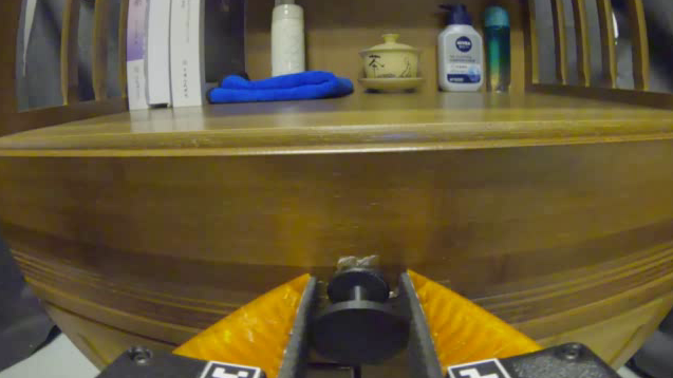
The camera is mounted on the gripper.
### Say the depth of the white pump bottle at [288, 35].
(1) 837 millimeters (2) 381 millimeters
2

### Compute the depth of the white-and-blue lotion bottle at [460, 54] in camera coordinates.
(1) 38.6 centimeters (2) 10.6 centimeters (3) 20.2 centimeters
1

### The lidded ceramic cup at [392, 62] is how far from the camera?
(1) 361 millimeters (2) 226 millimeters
1

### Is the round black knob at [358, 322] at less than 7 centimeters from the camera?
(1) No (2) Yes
1

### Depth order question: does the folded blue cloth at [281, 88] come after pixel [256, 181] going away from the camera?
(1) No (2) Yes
2

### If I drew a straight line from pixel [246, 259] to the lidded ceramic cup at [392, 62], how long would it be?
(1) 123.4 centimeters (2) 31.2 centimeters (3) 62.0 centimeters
2

